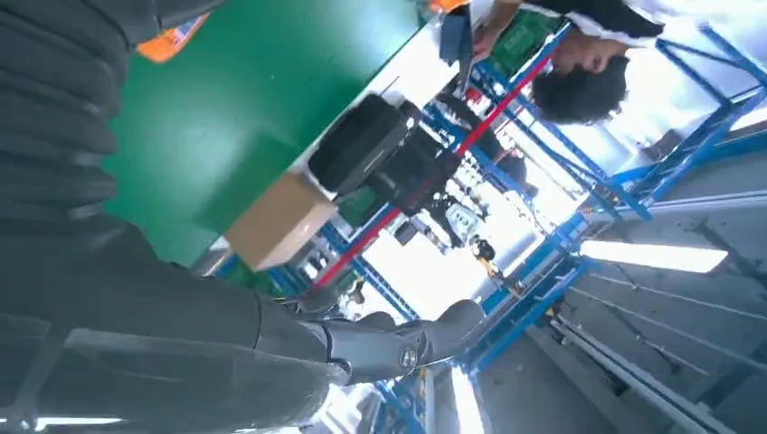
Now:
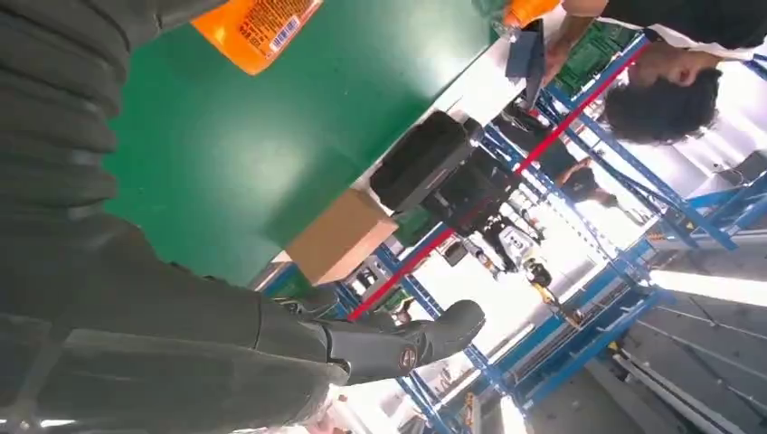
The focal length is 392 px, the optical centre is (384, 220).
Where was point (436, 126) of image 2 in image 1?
[371, 108]
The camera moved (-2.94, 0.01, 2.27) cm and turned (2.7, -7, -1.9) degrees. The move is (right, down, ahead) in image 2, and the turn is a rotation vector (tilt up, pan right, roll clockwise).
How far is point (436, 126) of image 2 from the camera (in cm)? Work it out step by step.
Match in image 1: (371, 108)
Lens distortion: small
With the camera's turn undone = (371, 108) rotated by (-2.7, 7, 1.9) degrees = (422, 128)
Parallax in x = 422 - 436 = -14 px
Pixels from centre = 422 - 384 = 38 px
Depth = (focal length * move right - pixels from centre * move ahead) / parallax = (392 * (-2.94) - 38 * 2.27) / (-14) = (-1152.48 - 86.26) / (-14) = -1238.74 / (-14) = 88.5 cm
